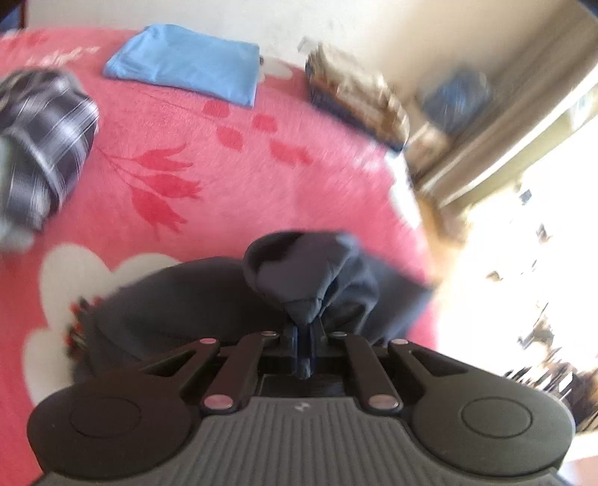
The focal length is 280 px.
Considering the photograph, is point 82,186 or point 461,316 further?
point 461,316

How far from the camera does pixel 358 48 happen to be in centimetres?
103.2

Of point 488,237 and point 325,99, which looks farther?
point 488,237

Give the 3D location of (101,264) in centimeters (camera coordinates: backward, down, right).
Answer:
(-23.8, 0.5, -19.8)

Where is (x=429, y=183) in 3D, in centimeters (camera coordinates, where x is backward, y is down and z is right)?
(-138.9, -41.1, 70.5)

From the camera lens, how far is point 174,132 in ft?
1.11

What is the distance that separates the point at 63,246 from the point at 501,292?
7.211 feet

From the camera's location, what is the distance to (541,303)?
1.67 meters

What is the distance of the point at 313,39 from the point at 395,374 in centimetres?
139.1

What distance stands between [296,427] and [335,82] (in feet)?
1.79

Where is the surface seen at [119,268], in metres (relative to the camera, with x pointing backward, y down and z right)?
(-0.247, 0.009, -0.180)

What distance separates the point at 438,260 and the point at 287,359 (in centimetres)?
145.1

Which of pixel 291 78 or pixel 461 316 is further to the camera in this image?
pixel 461 316

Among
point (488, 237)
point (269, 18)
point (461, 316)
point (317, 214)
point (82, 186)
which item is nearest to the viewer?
point (82, 186)

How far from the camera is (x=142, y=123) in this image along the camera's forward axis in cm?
31.8

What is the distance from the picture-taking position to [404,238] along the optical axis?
1.520 feet

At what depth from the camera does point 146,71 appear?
342 millimetres

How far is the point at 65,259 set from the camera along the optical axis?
0.714 feet

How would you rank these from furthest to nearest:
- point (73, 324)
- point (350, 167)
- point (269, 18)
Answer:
1. point (269, 18)
2. point (350, 167)
3. point (73, 324)

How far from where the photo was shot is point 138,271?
257 mm

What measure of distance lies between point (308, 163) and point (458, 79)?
3.791 feet

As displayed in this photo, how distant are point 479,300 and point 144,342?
172.8 centimetres

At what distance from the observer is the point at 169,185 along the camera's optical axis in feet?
1.01
